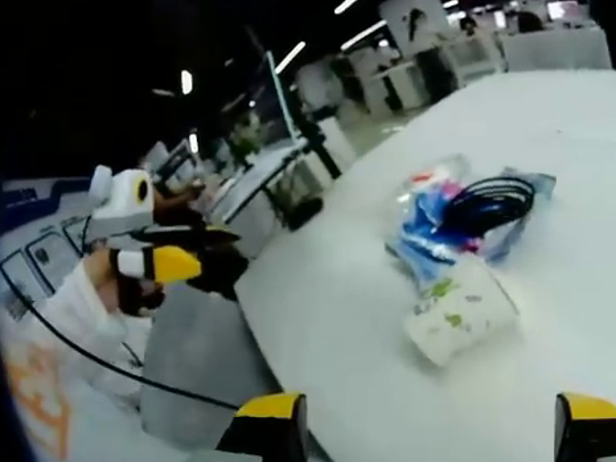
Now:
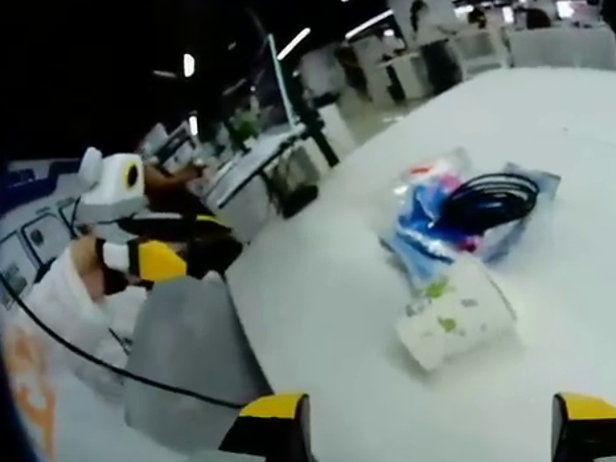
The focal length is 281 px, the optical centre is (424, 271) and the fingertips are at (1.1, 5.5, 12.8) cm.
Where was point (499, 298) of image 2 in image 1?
[501, 294]
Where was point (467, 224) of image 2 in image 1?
[468, 227]
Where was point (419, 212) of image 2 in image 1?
[422, 218]
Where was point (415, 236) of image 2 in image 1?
[420, 241]
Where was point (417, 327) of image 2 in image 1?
[424, 324]
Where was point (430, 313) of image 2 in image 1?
[436, 310]
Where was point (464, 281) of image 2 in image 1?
[468, 279]
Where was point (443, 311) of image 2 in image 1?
[449, 308]
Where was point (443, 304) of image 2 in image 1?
[449, 301]
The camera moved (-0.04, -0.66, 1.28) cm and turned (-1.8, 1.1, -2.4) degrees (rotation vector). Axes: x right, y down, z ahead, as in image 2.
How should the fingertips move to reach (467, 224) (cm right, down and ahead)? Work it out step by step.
Match in image 1: (468, 227)
Lens distortion: small
Without the rotation = (468, 227) rotated by (1.8, -1.1, 2.4) degrees = (465, 220)
Shift in y = 220 - 224 = -4 px, too small to triangulate
Depth by eye ≈ 27.6 cm
Right of the camera = (x - centre x) · depth / focal length = (467 - 424) · 27.6 / 281 = 4.2 cm
Down from the camera = (y - centre y) · depth / focal length = (224 - 271) · 27.6 / 281 = -4.6 cm
Offset = (right, down, depth) - fingertips = (4.2, -4.6, 27.6) - (1.1, 5.5, 12.8) = (3.1, -10.1, 14.8) cm
Between the fingers? no
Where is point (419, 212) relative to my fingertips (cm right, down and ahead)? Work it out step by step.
Match in image 1: (422, 218)
Lens distortion: small
Without the rotation = (422, 218) rotated by (1.8, -1.1, 2.4) degrees = (419, 209)
Shift in y = 209 - 212 = -3 px, too small to triangulate
Depth by eye ≈ 33.5 cm
Right of the camera = (x - centre x) · depth / focal length = (419 - 424) · 33.5 / 281 = -0.6 cm
Down from the camera = (y - centre y) · depth / focal length = (212 - 271) · 33.5 / 281 = -7.0 cm
Offset = (right, down, depth) - fingertips = (-0.6, -7.0, 33.5) - (1.1, 5.5, 12.8) = (-1.7, -12.5, 20.7) cm
Between the fingers? no
